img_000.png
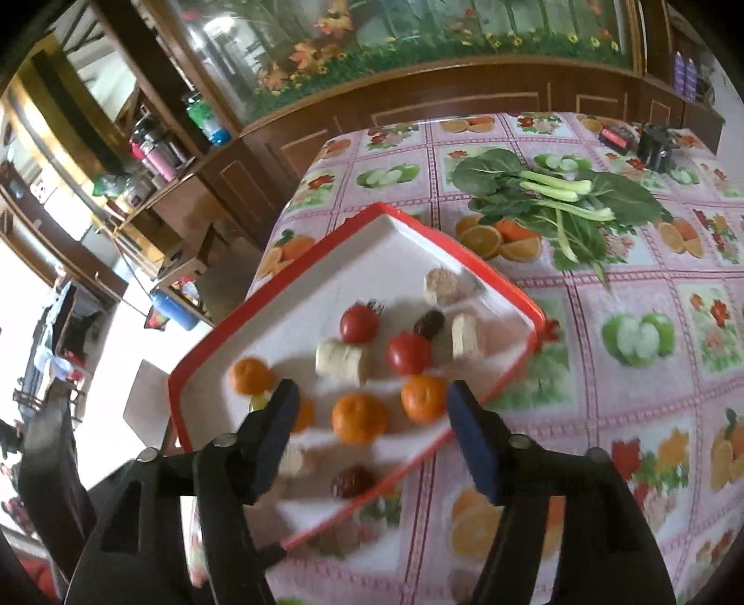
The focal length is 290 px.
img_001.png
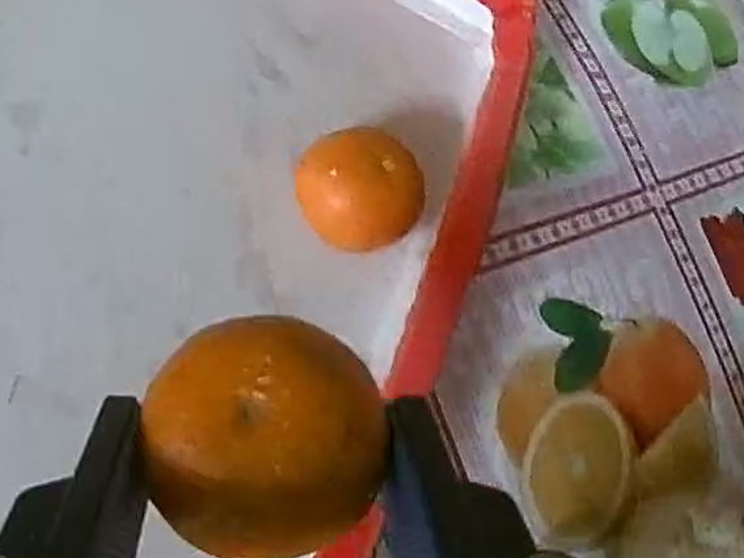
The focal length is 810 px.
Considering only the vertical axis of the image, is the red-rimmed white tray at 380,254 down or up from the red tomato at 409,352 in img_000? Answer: Up
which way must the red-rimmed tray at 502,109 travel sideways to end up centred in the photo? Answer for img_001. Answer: Left
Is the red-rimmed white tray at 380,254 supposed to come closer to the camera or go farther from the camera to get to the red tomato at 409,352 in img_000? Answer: Closer
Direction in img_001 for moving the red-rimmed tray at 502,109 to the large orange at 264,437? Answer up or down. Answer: Down
